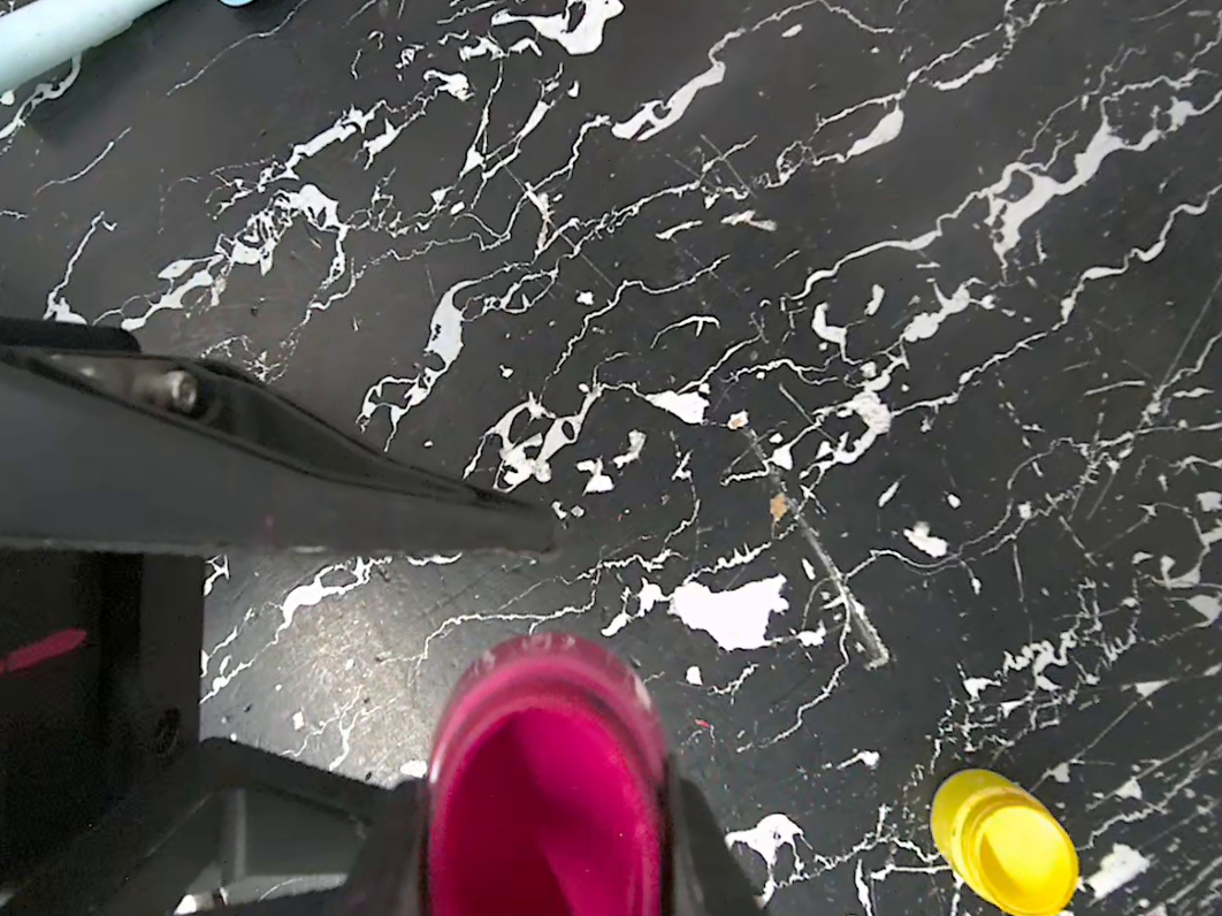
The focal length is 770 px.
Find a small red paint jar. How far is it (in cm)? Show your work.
Pixel: (574, 695)
Edges: (428, 846), (662, 849)
Span in the image = sqrt((662 - 428)^2 + (849 - 846)^2) = 234 px
True span ≈ 2.5 cm
Distance from the camera = focal length * true span / span in the image = 770 * 2.5 / 234 = 8.2 cm
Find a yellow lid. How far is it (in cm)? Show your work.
Pixel: (1003, 844)
Edges: (970, 885), (1039, 803)
Span in the image = sqrt((1039 - 970)^2 + (885 - 803)^2) = 107 px
True span ≈ 3.2 cm
Distance from the camera = focal length * true span / span in the image = 770 * 3.2 / 107 = 23.0 cm
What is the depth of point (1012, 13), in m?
0.301
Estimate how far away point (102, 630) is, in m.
0.131
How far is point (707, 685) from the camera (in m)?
0.281
